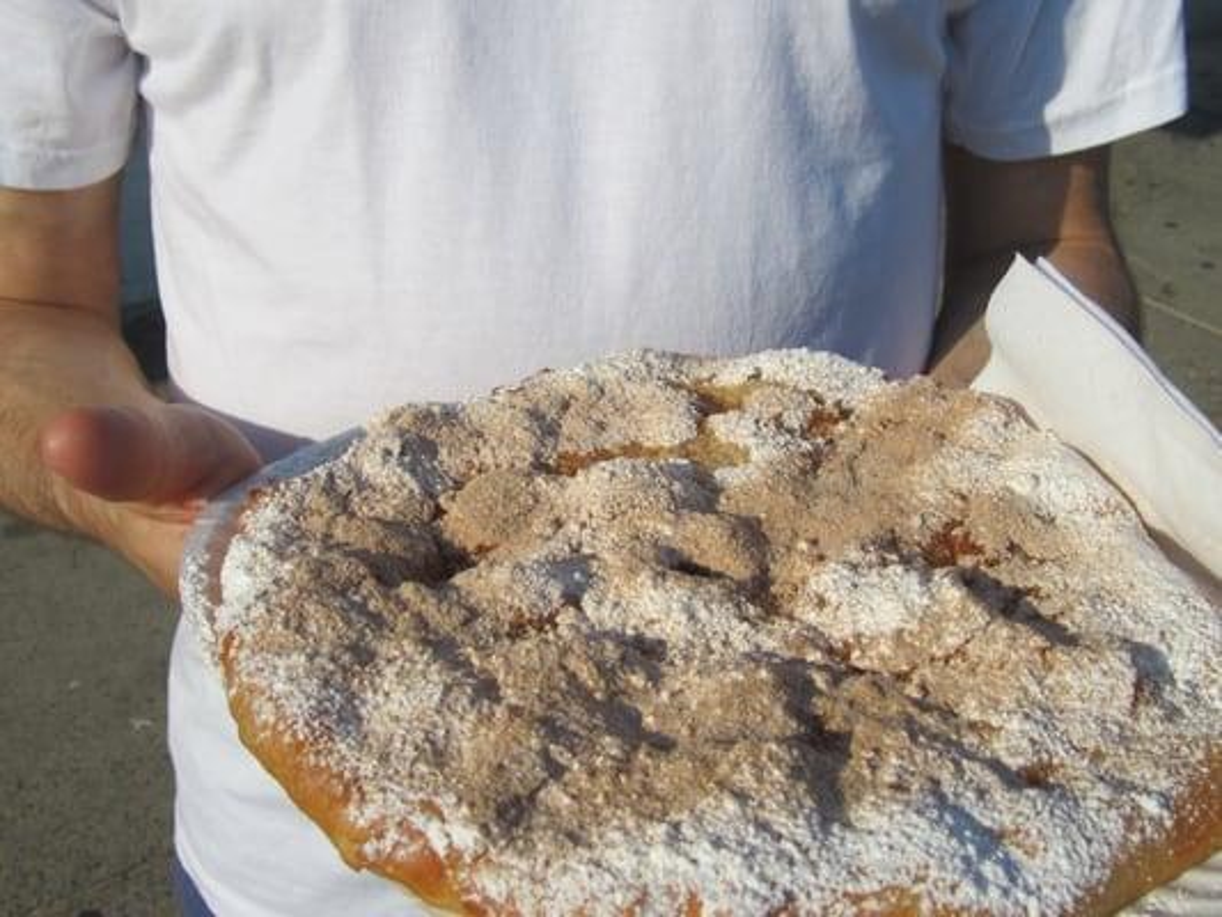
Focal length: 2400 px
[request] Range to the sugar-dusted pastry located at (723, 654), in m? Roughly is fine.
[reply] 0.62 m
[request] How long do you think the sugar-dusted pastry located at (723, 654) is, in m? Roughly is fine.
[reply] 0.26 m
